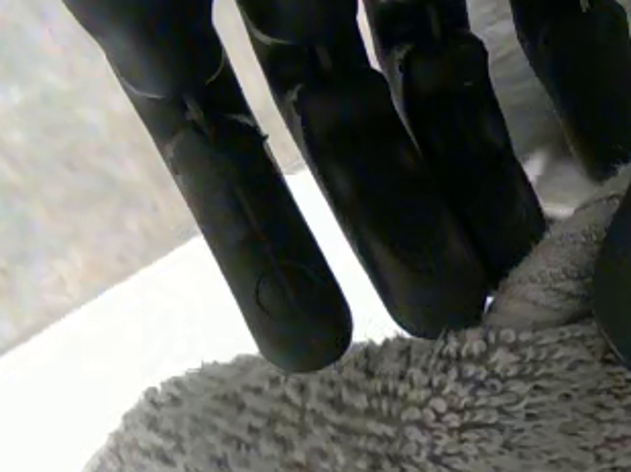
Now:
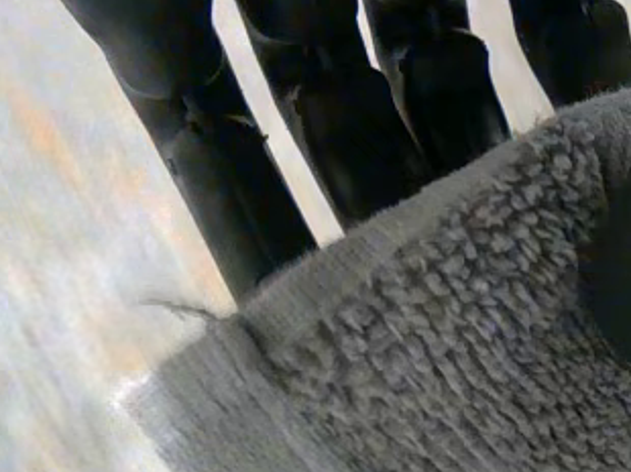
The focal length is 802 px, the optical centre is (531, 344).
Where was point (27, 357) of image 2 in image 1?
out of view
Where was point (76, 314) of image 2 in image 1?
out of view
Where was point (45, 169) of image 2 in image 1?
out of view
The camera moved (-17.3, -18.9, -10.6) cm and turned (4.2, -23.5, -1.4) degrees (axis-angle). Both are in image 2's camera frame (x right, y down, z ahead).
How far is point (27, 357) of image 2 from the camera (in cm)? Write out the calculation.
Match in image 1: out of view, so can't triangulate
Depth by eye ~ 62.7 cm
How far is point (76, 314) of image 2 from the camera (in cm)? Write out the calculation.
Match in image 1: out of view, so can't triangulate
Depth by eye ~ 63.1 cm
